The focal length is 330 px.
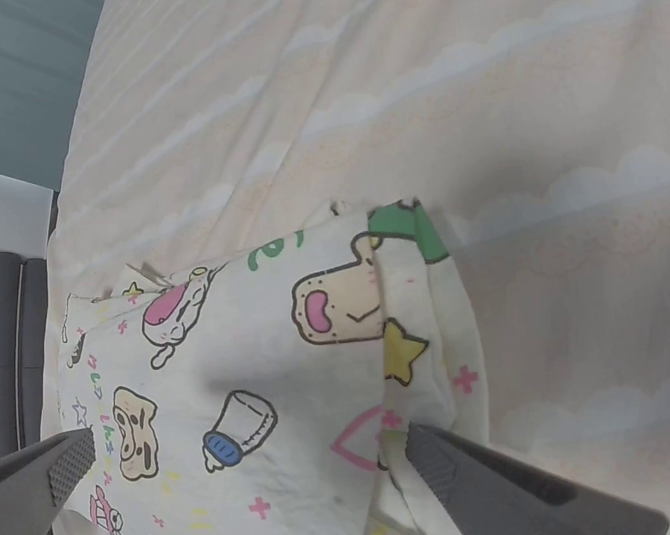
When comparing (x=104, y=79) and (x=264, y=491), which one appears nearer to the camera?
(x=264, y=491)

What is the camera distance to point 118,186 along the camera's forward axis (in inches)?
11.43

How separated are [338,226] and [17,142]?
1941mm

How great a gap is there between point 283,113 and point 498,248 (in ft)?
0.454

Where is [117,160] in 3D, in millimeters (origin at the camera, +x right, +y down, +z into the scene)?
(-234, -123, 306)

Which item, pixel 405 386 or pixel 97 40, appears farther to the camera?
pixel 97 40

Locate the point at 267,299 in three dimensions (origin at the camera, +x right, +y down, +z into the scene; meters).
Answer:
(-0.022, 0.011, 0.111)

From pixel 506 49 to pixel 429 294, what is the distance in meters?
0.121

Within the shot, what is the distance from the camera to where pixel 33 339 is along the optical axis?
1126mm

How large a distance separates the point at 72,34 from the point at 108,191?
1.226 metres

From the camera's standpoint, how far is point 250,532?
0.318 feet

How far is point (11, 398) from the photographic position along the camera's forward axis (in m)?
0.950

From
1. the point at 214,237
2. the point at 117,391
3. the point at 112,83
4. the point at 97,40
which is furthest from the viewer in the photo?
the point at 97,40

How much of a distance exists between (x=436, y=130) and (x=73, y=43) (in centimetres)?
151.6

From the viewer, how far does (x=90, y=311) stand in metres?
0.198

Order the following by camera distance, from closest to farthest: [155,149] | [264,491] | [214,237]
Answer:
[264,491] < [214,237] < [155,149]

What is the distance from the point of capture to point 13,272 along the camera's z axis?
1129 millimetres

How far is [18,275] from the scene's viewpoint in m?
1.150

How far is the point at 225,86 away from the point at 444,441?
25.6 centimetres

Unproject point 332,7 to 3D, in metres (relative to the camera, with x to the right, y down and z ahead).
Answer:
(0.008, -0.167, 0.185)

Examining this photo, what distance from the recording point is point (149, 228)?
0.800ft

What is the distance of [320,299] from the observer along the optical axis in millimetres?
105

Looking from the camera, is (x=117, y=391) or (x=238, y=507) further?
(x=117, y=391)
